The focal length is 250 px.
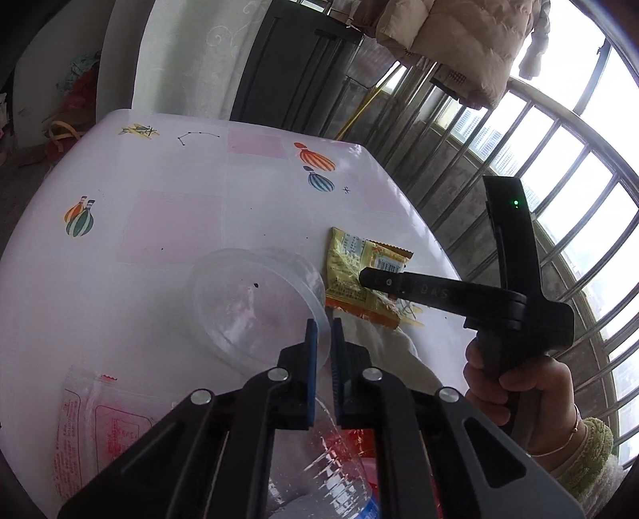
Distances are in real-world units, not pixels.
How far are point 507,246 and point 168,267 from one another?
0.24 m

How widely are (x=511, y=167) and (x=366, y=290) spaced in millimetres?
922

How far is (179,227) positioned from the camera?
0.19 m

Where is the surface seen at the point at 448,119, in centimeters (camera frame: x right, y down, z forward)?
(64.2, -74.7, 93.6)

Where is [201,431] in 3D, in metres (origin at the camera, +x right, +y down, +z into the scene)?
(-0.032, 0.044, 0.051)

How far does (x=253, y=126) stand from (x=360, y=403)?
1.492 ft

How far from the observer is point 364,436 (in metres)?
0.13

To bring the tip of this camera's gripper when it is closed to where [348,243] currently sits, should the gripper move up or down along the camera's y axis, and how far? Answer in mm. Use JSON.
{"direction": "up", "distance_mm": 60}

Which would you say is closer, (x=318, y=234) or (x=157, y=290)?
(x=157, y=290)

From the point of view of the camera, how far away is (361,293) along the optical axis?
20.4 cm

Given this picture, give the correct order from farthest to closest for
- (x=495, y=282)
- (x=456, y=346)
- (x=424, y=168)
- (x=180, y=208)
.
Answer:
(x=424, y=168), (x=495, y=282), (x=456, y=346), (x=180, y=208)

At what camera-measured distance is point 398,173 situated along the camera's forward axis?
4.140ft

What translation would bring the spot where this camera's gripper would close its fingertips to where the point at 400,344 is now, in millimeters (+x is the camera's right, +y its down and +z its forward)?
(69, 30, 65)

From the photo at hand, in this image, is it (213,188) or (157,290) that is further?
(213,188)

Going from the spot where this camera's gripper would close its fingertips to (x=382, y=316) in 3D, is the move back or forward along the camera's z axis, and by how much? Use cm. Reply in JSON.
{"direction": "forward", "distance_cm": 6.6}

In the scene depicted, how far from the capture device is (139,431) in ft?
0.29

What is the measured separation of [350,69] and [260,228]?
3.766 feet

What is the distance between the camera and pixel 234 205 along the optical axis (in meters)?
0.23

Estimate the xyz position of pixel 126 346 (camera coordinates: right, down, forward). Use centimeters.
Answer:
(-12.3, 4.9, 11.5)

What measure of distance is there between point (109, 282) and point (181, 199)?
0.11 metres

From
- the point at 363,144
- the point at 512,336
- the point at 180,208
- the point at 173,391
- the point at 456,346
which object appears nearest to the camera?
the point at 512,336

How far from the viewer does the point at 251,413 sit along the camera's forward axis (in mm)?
58

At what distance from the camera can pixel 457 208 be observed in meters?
0.94

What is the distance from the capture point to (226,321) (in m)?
0.15

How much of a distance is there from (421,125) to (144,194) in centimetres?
136.8

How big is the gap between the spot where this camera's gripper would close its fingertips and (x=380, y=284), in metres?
0.07
